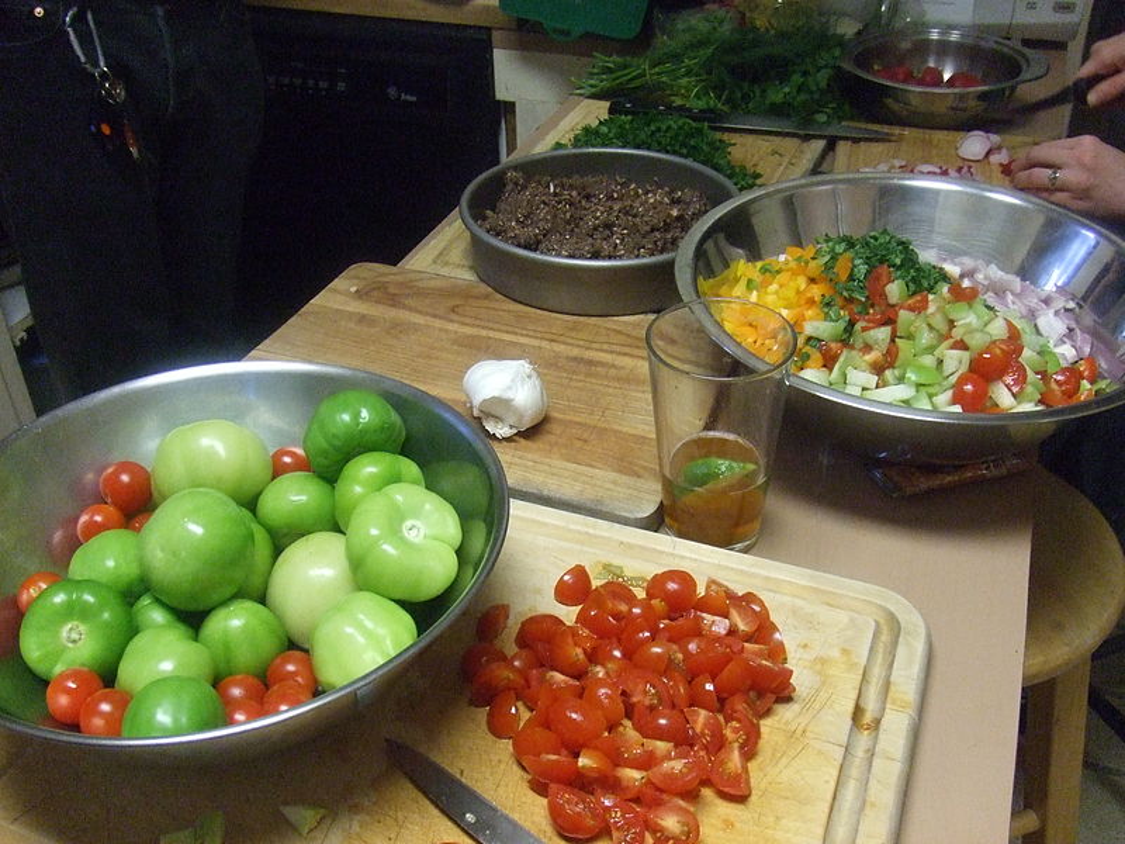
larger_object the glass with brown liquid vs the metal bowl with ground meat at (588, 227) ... metal bowl with ground meat
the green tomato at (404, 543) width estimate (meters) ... 0.07
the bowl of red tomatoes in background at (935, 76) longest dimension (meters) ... 0.21
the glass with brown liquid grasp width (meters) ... 0.08
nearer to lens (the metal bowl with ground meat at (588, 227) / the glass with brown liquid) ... glass with brown liquid
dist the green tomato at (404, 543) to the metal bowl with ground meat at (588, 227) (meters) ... 0.44
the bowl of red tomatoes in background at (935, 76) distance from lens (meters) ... 1.54
